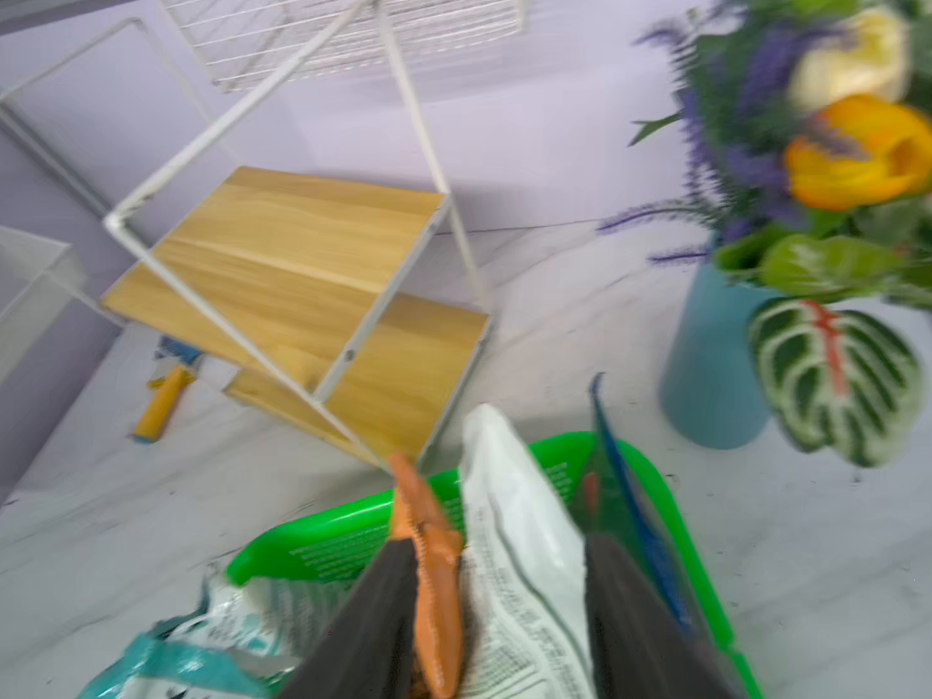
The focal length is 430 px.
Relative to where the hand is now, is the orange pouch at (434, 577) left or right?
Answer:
left
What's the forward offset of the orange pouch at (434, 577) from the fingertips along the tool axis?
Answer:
about 10.8cm
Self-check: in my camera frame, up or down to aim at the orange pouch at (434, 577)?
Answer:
down
